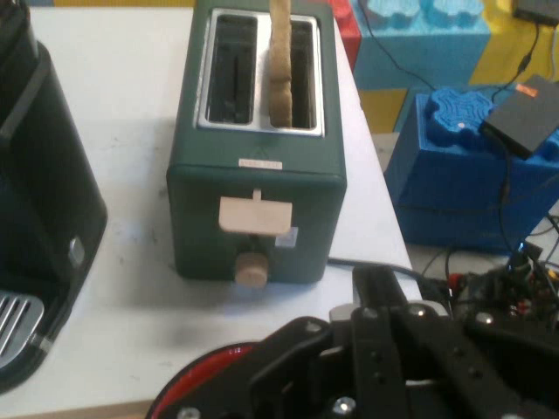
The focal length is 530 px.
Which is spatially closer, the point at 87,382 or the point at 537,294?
the point at 87,382

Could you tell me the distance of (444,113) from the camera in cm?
97.0

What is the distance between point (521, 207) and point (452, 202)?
0.130m

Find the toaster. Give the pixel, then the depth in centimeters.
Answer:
(257,175), 36.2 centimeters

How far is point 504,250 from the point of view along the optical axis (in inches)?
46.59

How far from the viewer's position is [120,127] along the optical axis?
0.583 metres

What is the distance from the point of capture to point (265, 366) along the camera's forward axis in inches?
4.68

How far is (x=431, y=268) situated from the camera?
3.846ft

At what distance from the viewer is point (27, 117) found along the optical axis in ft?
1.124

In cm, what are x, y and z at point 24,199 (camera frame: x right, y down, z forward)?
(-17.2, -0.6, 35.9)

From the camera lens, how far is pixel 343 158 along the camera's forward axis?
38.3 centimetres

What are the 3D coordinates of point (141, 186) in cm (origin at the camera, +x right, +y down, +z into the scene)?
(-14.2, -2.3, 53.9)

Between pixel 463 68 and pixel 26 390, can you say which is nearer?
pixel 26 390

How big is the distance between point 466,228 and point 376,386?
1.094 metres

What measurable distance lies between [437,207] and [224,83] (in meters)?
0.698

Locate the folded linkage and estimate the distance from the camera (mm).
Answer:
[385, 367], 110 mm

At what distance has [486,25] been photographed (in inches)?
47.73

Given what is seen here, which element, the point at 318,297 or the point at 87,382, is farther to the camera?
the point at 318,297

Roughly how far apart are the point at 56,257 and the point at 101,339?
7.9 cm
